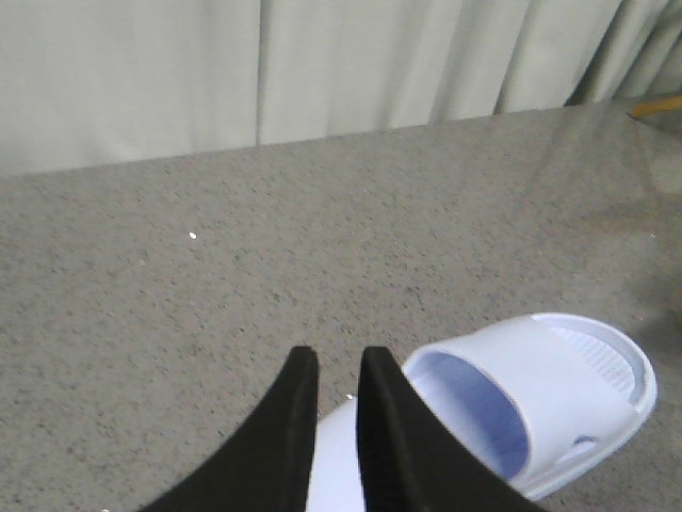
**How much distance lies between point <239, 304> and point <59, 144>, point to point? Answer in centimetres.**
23.0

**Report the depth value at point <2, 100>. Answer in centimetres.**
43.4

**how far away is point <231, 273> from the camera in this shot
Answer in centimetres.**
44.3

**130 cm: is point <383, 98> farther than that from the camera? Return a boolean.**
False

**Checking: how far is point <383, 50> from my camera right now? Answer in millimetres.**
607

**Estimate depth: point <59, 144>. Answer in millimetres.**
481

